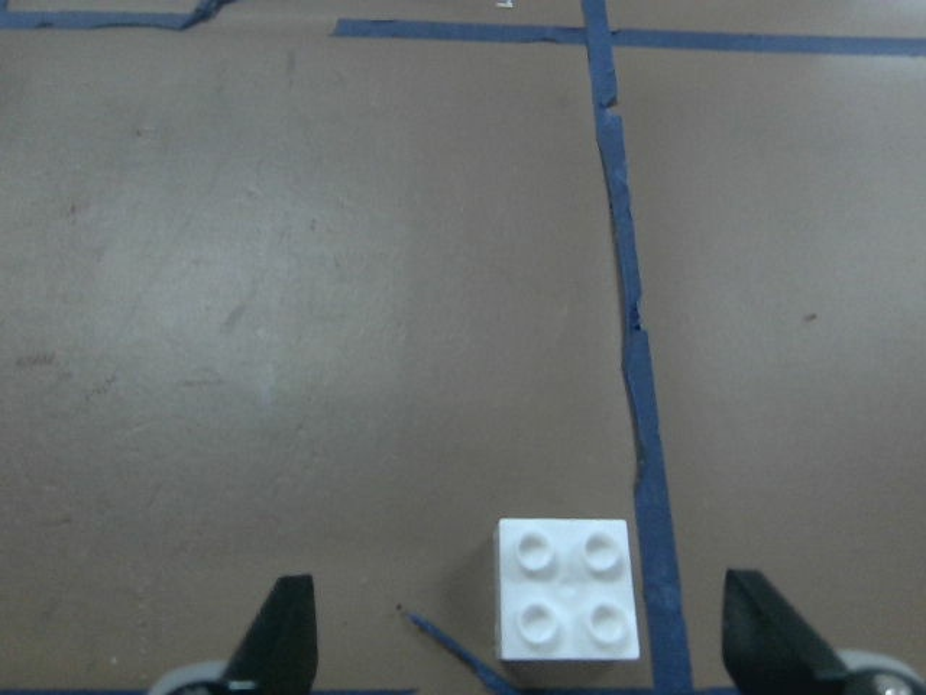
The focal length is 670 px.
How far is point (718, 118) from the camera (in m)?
0.26
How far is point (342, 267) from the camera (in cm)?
22.1
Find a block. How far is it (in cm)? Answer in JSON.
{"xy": [567, 608], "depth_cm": 15.9}
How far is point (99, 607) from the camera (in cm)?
17.4
